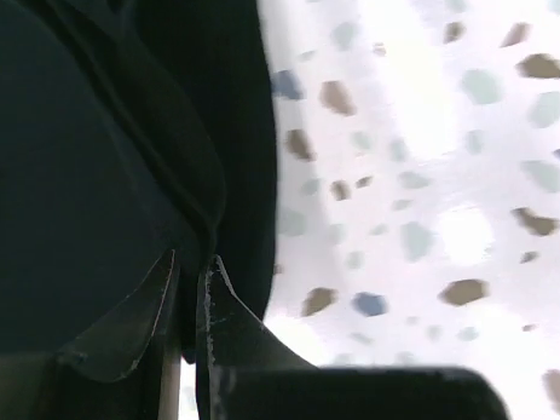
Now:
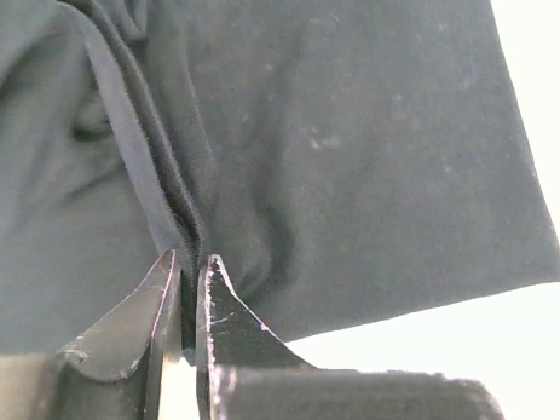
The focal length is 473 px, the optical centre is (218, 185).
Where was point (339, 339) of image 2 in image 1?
hidden
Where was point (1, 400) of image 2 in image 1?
on the gripper
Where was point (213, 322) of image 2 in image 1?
on the gripper
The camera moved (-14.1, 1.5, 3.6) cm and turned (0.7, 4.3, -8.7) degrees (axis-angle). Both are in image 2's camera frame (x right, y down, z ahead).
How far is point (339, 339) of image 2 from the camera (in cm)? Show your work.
Same point in image 1: hidden, so can't triangulate
Depth ≈ 21.5 cm
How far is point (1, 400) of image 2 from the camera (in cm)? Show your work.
Same point in image 1: it moves with the camera, so can't triangulate
Depth ≈ 3.2 cm
